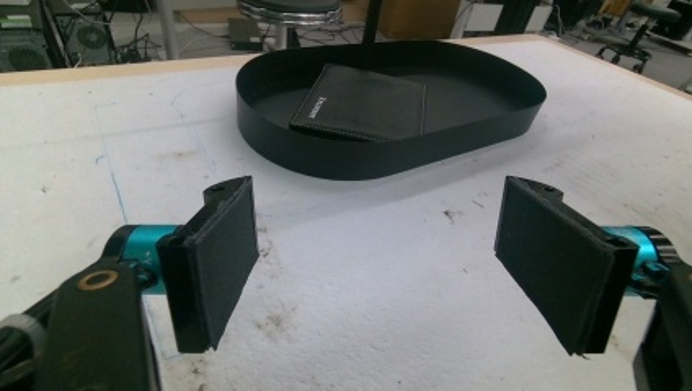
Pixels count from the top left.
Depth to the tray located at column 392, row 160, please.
About 23.7 cm.
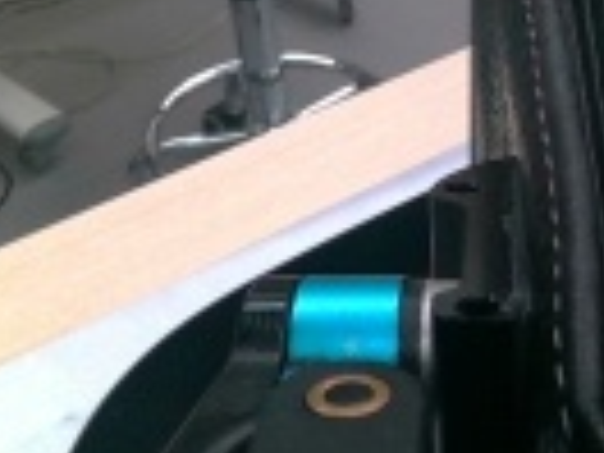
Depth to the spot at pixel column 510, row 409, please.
About 8.5 cm.
